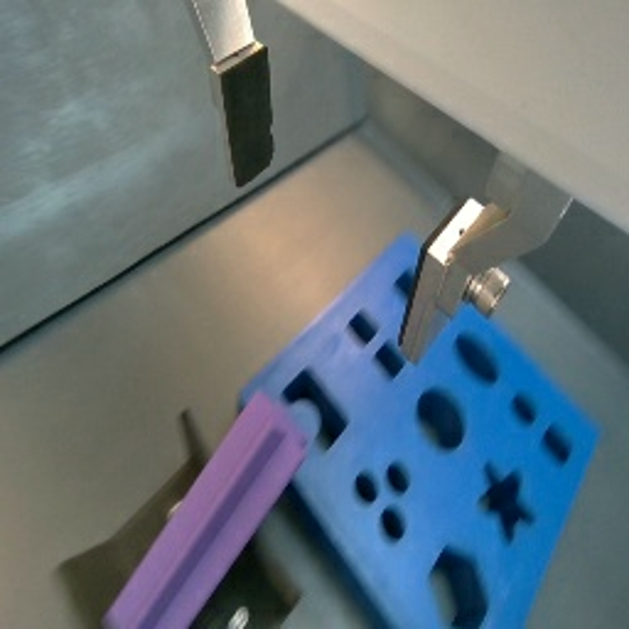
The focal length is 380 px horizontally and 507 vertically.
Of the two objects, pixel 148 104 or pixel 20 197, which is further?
pixel 148 104

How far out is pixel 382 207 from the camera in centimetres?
50.0

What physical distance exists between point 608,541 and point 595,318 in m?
0.193

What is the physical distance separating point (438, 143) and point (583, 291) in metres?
0.223

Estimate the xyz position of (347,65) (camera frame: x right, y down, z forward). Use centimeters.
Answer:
(5.8, -27.0, 55.0)

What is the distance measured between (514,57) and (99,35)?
419mm

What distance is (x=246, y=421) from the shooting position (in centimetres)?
23.4

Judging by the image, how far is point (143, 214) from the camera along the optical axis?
395 millimetres

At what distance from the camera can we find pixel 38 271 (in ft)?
1.133

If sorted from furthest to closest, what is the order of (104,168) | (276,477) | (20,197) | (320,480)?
(104,168) → (20,197) → (320,480) → (276,477)

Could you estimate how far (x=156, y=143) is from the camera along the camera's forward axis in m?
0.400

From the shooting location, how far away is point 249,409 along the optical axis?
0.235m

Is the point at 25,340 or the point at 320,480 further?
the point at 25,340

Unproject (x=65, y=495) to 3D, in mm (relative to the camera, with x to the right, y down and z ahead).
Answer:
(-189, 106, 297)

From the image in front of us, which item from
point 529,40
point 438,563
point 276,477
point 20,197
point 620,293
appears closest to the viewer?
point 529,40

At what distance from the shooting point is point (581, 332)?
1.501 ft

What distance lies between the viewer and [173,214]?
413 mm

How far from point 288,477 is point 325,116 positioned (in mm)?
416

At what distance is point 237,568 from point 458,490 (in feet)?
0.575

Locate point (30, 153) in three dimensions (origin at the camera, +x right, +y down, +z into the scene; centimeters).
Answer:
(-24.8, -10.8, 34.0)

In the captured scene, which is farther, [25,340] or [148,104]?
[148,104]

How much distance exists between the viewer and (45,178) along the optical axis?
1.135 feet

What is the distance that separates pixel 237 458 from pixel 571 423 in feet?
0.980
